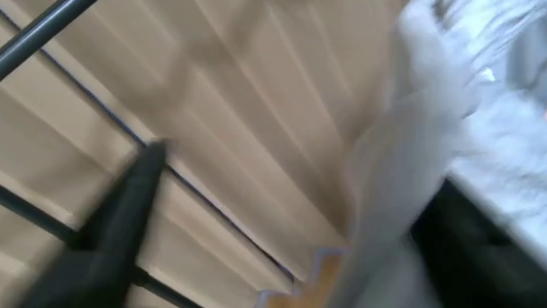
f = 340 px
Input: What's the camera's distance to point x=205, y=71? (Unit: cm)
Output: about 68.9cm
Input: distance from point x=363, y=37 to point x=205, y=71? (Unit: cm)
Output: about 41.0cm
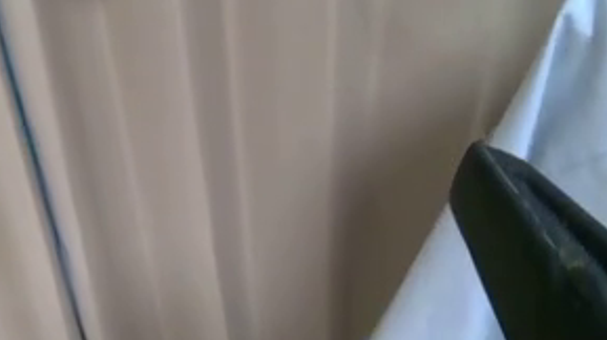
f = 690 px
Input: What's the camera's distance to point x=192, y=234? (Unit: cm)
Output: about 95.2cm
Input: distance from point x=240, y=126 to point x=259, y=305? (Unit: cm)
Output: about 34.7cm
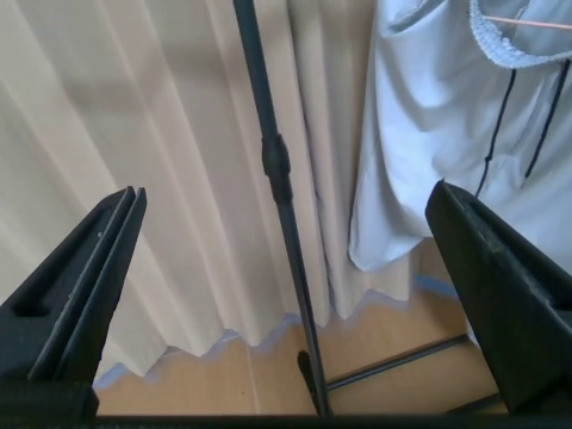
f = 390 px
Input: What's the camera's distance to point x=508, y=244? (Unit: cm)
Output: about 15.1cm
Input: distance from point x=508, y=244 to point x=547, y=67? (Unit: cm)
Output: about 47.5cm
